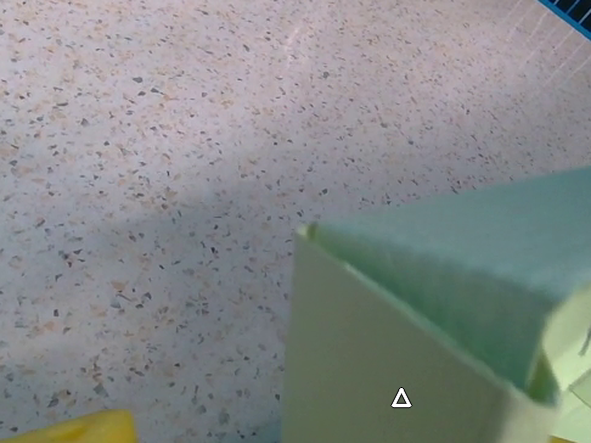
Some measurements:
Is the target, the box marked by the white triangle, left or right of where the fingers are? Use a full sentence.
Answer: To grasp the box marked by the white triangle, the jaws have to slide right.
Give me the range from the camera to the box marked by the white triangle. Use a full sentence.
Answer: Judging by eye, the box marked by the white triangle is 6.0 centimetres from the camera.
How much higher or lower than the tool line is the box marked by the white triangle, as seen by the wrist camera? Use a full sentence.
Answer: According to the wrist camera, the box marked by the white triangle sits relative to the claw's center line at 3.0 centimetres up.
